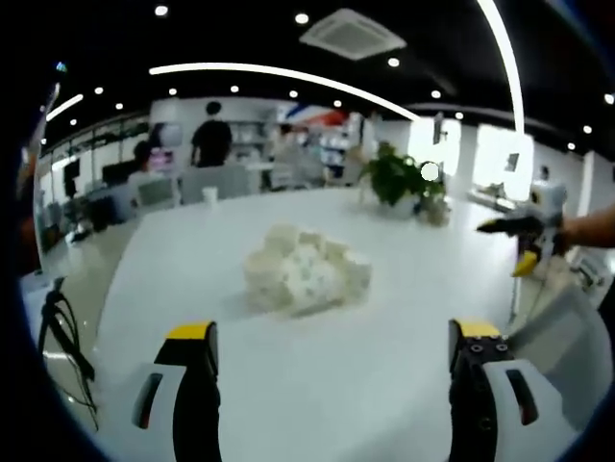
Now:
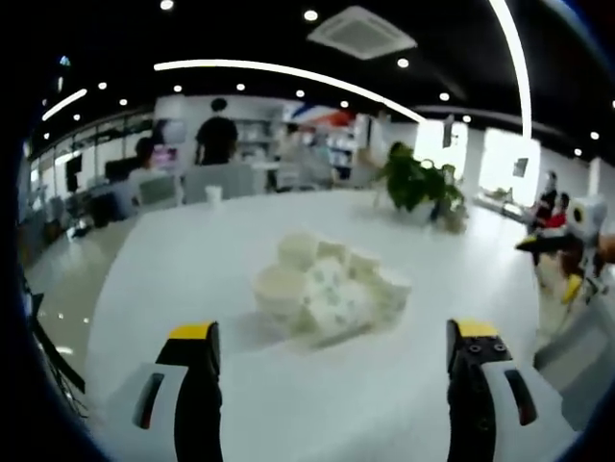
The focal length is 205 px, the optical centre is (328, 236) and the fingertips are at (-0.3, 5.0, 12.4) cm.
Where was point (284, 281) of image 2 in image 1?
[268, 262]
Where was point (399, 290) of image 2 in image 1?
[362, 268]
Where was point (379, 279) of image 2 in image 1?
[347, 261]
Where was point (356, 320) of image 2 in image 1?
[326, 294]
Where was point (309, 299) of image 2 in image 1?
[288, 277]
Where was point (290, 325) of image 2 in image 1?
[272, 299]
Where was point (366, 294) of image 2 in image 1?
[334, 272]
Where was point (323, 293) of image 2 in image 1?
[299, 271]
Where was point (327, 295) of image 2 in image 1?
[302, 273]
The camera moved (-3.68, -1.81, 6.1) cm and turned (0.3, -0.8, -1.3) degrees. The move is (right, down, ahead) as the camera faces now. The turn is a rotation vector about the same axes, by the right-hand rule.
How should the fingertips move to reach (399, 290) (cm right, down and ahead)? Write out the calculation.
Same point in image 1: (362, 268)
Lens distortion: too large to triangulate
Depth by eye ~ 26.0 cm
Right of the camera ~ 9.6 cm
Down from the camera ~ 7.3 cm
From the fingertips = (right, down, depth) - fingertips = (9.6, 7.3, 26.0) - (-0.3, 5.0, 12.4) = (9.9, 2.3, 13.6) cm
Between the fingers? no
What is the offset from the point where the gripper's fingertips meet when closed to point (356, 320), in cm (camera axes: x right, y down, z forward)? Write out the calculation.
Same point in image 1: (326, 294)
Lens distortion: too large to triangulate
Depth by eye ~ 24.7 cm
Right of the camera ~ 3.7 cm
Down from the camera ~ 10.8 cm
From the fingertips = (right, down, depth) - fingertips = (3.7, 10.8, 24.7) - (-0.3, 5.0, 12.4) = (4.0, 5.8, 12.3) cm
Between the fingers? no
